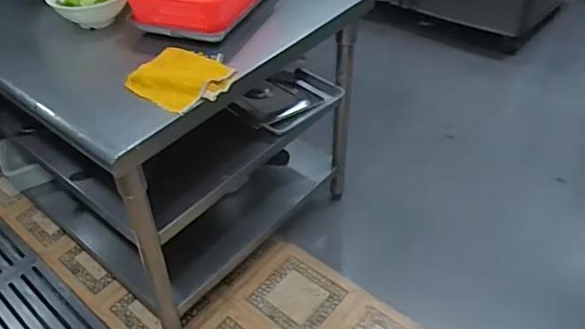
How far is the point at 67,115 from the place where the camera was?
1.082 meters

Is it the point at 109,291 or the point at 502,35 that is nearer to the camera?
the point at 109,291

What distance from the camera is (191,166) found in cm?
136.6

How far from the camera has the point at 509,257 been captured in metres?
2.184

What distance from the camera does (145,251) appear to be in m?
1.162

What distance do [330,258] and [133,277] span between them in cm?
65.7

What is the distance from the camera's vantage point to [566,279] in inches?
82.05

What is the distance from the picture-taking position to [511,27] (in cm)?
262.8

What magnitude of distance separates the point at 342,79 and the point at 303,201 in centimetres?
41.6

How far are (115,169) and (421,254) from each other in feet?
5.118

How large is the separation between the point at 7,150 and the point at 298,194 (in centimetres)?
96.6

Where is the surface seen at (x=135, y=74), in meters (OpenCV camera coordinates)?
(-0.341, -0.194, 1.111)

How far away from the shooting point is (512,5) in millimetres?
2559

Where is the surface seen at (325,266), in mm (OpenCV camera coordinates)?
(101, 326, 1743)

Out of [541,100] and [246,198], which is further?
[541,100]

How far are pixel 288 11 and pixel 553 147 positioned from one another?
1.452 meters

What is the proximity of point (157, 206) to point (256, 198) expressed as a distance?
0.496 m

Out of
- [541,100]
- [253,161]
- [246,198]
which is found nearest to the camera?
[253,161]

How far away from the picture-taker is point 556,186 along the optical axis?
7.250ft

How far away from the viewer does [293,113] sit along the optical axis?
5.099ft

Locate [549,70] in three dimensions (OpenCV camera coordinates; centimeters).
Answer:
(120.3, -44.9, 264.9)

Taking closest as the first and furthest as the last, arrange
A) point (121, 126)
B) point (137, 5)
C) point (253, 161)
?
1. point (121, 126)
2. point (137, 5)
3. point (253, 161)
